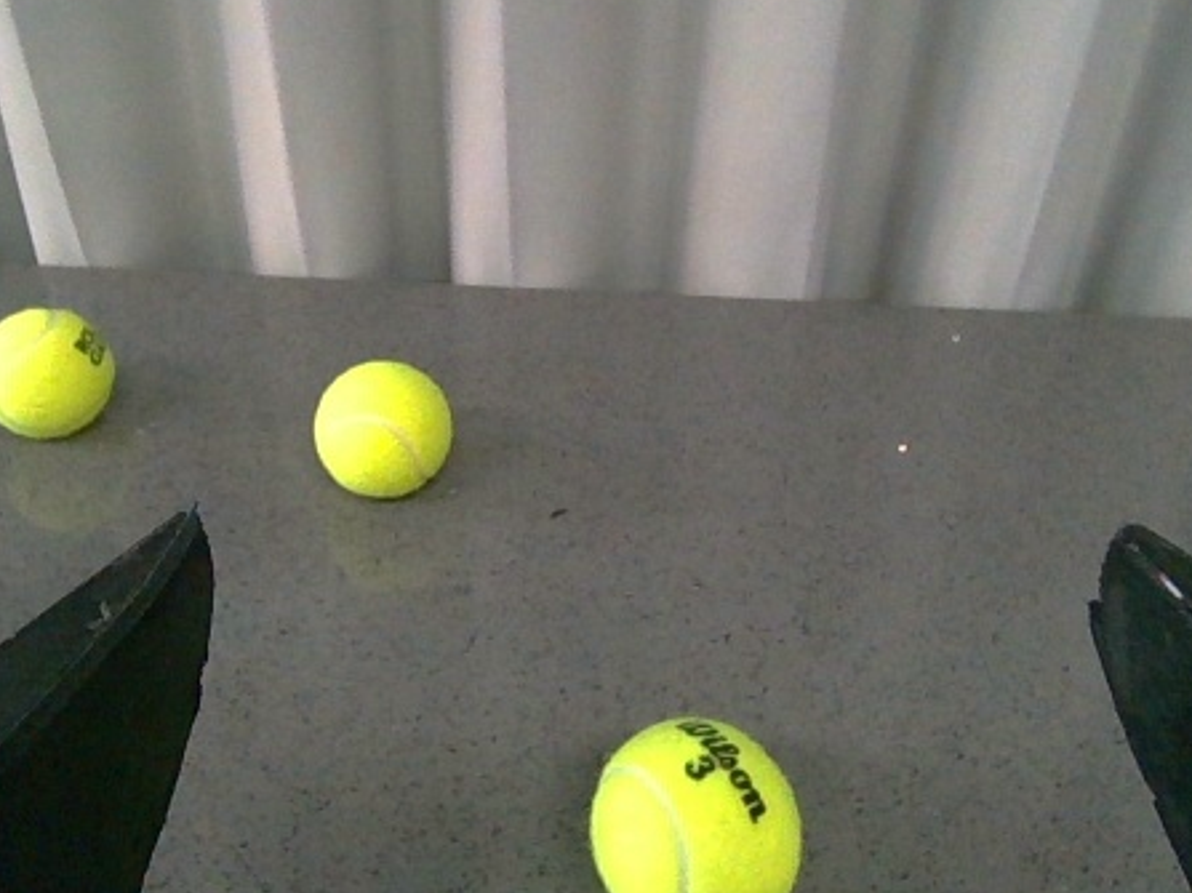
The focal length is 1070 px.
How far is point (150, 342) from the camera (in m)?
0.659
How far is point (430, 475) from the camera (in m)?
0.530
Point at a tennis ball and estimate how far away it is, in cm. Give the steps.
Location: (694, 825)
Endpoints: (590, 827), (801, 827)
Span in pixels = 801 − 590 = 211 px
Physical span ≈ 6.6 cm
Depth = focal length × physical span / span in pixels = 1070 × 6.6 / 211 = 33.5 cm
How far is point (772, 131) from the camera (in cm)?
67.5
